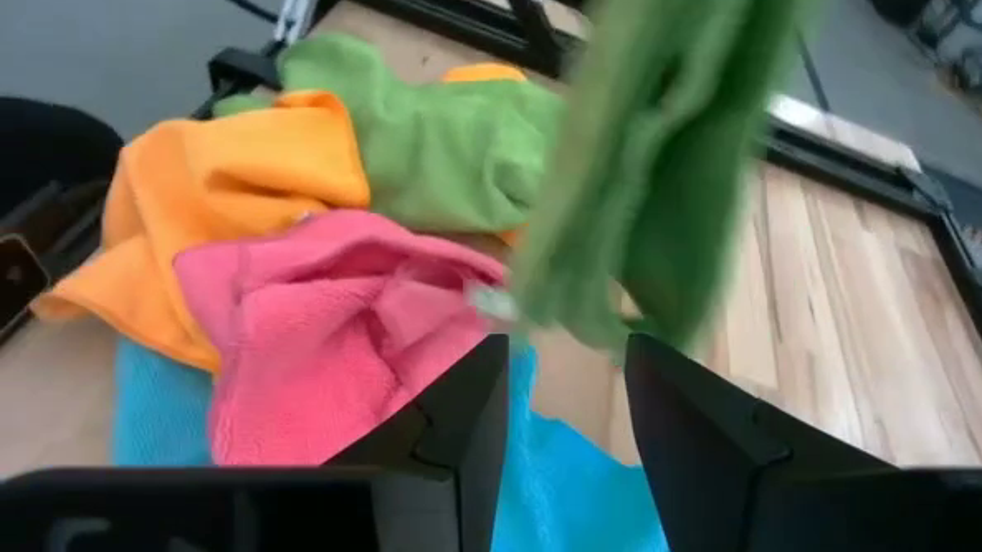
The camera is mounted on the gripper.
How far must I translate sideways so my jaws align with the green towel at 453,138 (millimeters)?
61 millimeters left

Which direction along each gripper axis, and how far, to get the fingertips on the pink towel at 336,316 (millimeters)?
96 millimeters left, 52 millimeters down and 124 millimeters forward

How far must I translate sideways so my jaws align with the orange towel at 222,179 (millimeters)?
190 millimeters left

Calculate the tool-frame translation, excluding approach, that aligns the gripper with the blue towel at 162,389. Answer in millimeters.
189 millimeters left and 95 millimeters down

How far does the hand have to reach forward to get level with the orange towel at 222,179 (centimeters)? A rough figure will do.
~22 centimeters

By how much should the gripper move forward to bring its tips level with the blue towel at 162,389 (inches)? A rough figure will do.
~5 inches

